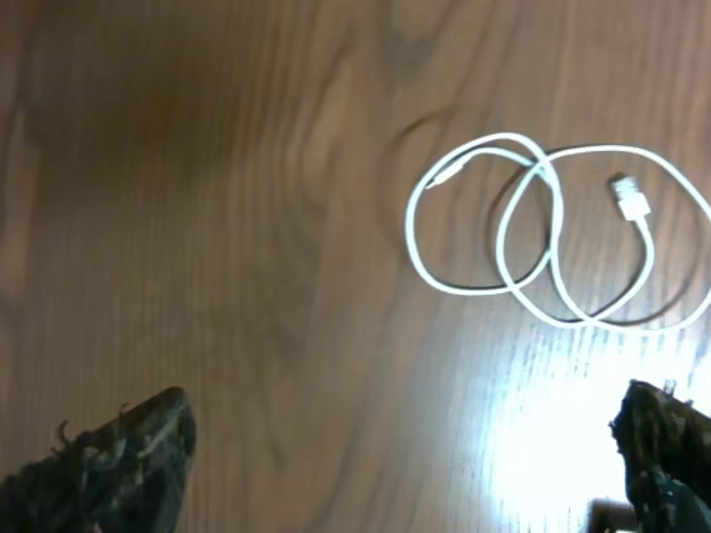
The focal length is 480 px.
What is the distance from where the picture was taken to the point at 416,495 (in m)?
0.309

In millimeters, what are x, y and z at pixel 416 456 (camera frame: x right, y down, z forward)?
(40, 123, 307)

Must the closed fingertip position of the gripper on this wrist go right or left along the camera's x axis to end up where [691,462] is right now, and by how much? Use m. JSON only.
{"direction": "right", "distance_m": 0.043}

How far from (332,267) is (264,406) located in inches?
3.90

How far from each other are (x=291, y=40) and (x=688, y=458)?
0.298 m

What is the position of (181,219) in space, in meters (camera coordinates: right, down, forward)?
(-0.108, -0.029, 0.309)

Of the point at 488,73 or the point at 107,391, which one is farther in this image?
the point at 107,391

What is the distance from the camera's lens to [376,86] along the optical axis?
11.65 inches

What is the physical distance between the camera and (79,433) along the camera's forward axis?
0.322 m

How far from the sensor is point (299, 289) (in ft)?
1.005

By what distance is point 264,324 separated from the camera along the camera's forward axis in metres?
0.309

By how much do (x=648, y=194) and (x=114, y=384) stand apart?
359mm

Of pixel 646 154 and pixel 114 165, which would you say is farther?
pixel 114 165

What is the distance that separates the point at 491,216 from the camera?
0.295 metres

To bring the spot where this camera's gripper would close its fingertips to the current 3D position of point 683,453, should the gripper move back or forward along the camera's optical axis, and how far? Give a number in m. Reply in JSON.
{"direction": "back", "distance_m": 0.025}

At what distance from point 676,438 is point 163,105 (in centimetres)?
31.6

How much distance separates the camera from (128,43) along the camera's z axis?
1.003ft

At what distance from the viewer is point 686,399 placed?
0.961ft

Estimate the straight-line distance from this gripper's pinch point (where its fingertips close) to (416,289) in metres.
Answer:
0.210

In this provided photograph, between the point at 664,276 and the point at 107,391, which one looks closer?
the point at 664,276

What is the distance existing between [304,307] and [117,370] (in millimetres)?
126

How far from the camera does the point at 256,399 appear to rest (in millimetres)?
312

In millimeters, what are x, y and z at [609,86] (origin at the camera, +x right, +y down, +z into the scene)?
(159, -113, 285)

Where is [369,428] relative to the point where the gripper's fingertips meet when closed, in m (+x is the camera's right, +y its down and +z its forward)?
(0.002, 0.069, 0.214)

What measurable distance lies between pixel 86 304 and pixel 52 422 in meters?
0.080
